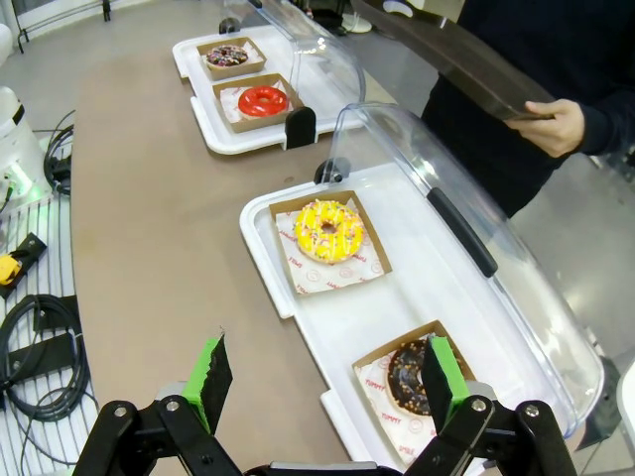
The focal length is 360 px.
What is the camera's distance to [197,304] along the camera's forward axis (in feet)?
1.42

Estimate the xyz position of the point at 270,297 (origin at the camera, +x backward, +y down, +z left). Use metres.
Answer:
(-0.450, 0.066, 0.060)

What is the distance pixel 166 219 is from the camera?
0.50 meters

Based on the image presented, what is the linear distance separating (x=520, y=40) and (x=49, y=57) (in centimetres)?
358.5

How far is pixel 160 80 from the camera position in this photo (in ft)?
2.25

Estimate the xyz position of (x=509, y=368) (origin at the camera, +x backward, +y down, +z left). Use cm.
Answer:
(-42.4, 16.8, -26.3)

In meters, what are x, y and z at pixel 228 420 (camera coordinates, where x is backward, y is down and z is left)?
(-0.362, 0.197, 0.100)

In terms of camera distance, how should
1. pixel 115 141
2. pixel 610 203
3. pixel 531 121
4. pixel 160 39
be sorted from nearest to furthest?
pixel 531 121 → pixel 115 141 → pixel 610 203 → pixel 160 39

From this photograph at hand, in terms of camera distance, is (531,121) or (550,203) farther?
(550,203)

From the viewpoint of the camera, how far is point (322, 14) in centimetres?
257.7

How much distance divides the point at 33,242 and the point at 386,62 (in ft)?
8.92

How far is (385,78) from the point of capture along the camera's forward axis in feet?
7.95

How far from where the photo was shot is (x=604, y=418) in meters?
0.83

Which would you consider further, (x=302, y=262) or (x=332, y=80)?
(x=332, y=80)

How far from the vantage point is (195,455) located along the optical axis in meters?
0.07

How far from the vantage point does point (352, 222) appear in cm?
48.7

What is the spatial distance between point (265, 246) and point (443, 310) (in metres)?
0.26

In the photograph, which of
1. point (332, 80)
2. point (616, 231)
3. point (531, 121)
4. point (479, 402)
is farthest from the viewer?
point (616, 231)

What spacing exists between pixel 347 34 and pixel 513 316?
3.17 meters

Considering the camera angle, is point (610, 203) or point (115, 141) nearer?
point (115, 141)

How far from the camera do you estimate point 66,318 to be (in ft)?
1.69

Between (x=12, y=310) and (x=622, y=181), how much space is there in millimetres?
3863

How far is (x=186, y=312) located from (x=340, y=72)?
494 millimetres
